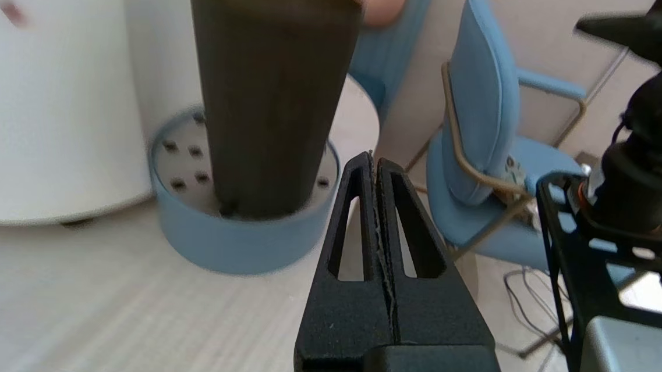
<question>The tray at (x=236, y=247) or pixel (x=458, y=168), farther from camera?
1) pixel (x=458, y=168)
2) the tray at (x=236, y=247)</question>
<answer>1</answer>
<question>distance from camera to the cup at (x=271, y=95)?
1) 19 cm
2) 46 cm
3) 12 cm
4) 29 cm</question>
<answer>1</answer>
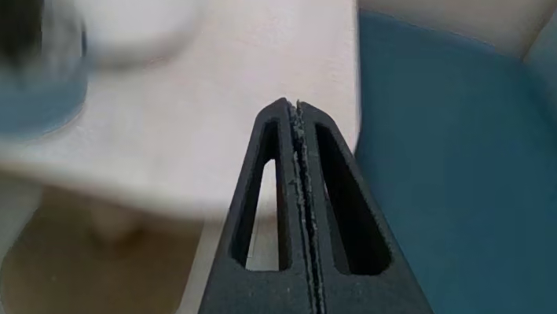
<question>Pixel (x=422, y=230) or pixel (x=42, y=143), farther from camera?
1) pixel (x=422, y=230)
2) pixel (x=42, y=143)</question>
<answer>1</answer>
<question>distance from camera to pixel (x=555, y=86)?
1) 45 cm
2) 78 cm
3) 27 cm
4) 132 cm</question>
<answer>4</answer>
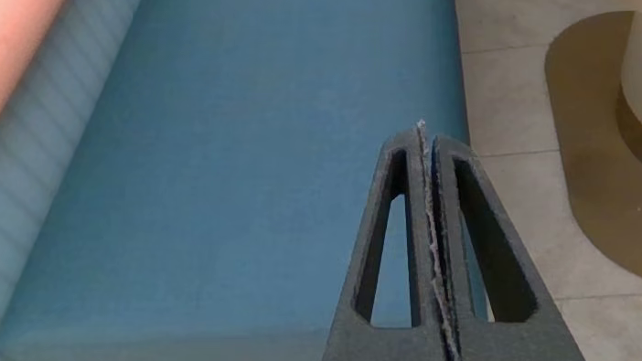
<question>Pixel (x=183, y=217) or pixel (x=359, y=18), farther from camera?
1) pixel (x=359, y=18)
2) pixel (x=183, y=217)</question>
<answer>1</answer>
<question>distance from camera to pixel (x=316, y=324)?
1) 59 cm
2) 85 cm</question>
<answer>1</answer>
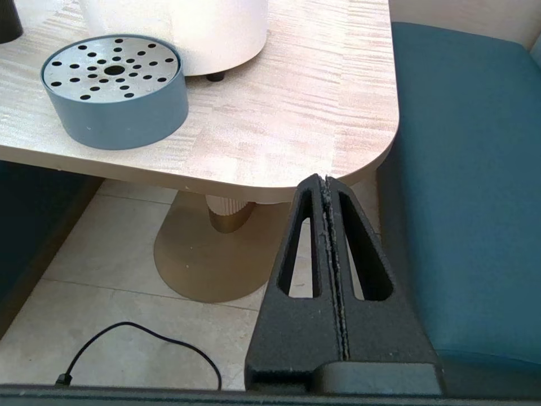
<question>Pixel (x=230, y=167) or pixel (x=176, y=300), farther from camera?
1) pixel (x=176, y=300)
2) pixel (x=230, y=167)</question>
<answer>1</answer>
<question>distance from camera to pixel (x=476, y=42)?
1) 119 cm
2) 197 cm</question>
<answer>1</answer>
